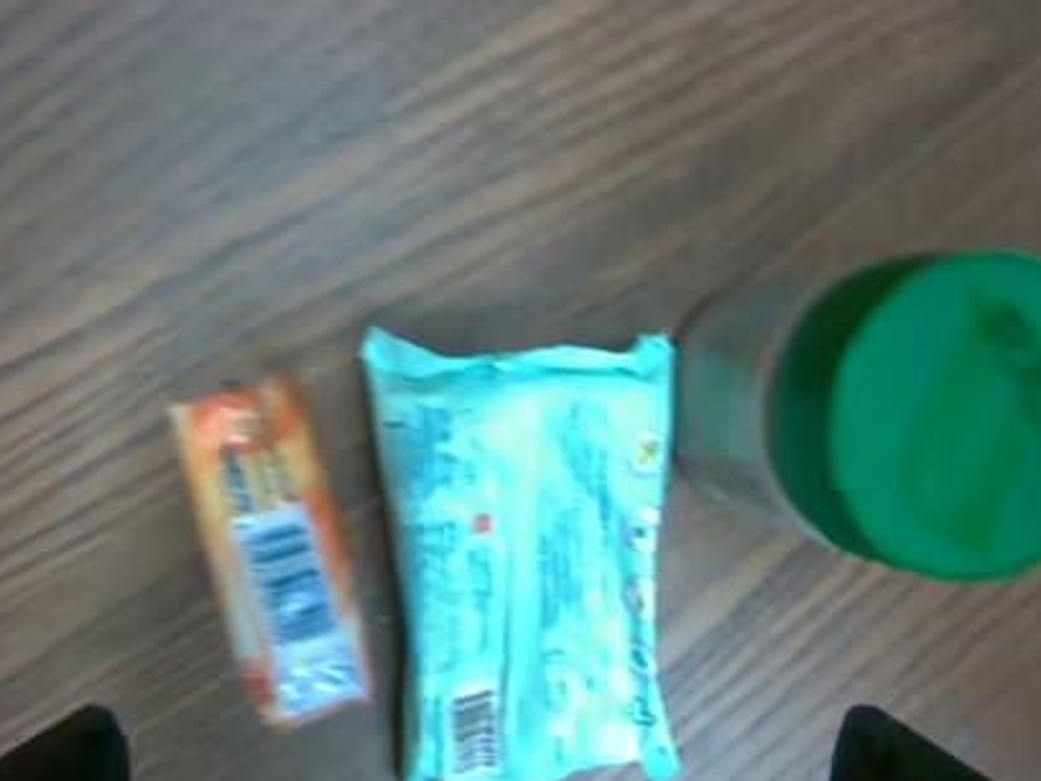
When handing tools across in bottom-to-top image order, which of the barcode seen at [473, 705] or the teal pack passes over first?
the barcode
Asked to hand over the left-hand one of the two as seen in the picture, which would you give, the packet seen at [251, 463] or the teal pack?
the packet
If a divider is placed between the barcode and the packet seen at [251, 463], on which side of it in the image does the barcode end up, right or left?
right
